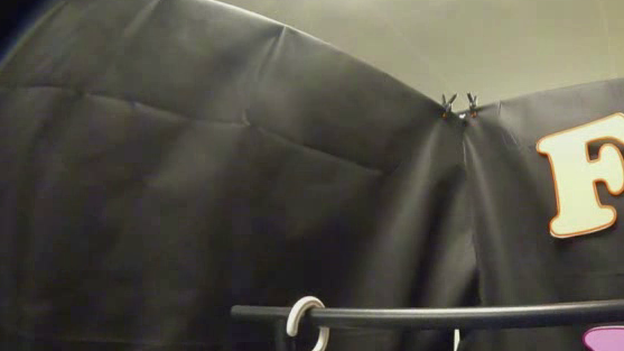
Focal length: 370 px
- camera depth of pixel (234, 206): 56.8 centimeters
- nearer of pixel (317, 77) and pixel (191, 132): Pixel (191, 132)
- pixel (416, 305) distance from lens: 70.5 centimeters
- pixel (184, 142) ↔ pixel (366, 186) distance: 39.7 centimeters
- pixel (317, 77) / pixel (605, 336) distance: 90.7 centimeters
